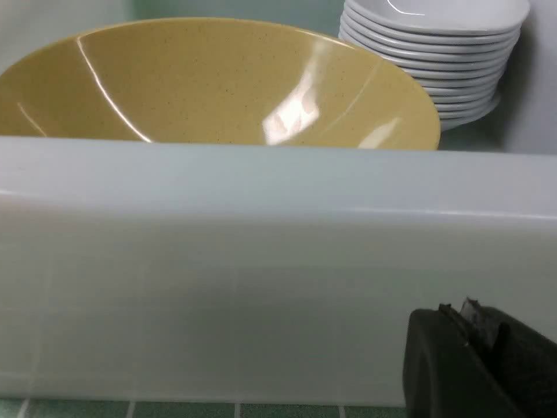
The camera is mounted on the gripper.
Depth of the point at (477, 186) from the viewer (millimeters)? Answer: around 139 millimeters
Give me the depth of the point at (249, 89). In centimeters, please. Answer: around 35.2 centimeters
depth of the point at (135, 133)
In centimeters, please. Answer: around 32.8 centimeters
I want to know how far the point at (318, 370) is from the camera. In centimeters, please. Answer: around 20.9 centimeters
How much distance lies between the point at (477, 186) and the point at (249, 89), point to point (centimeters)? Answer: around 23.7 centimeters
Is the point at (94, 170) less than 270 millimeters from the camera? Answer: yes
